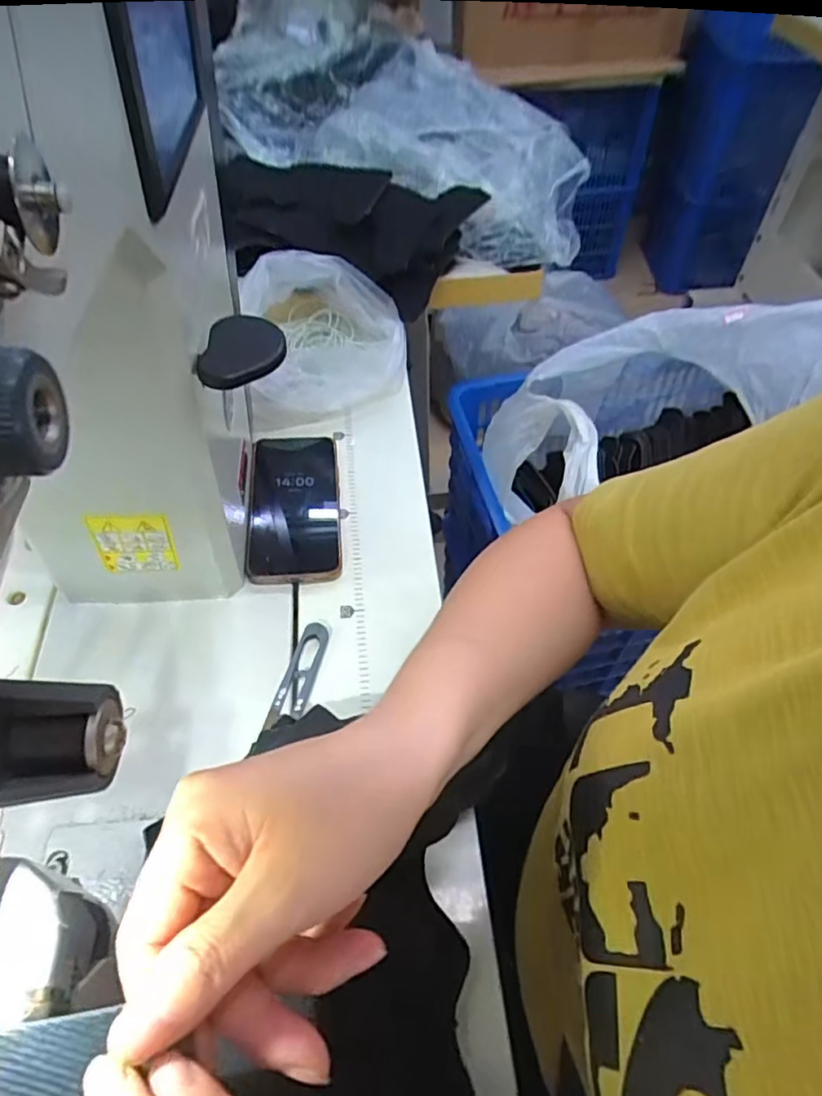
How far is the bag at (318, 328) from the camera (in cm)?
61.1
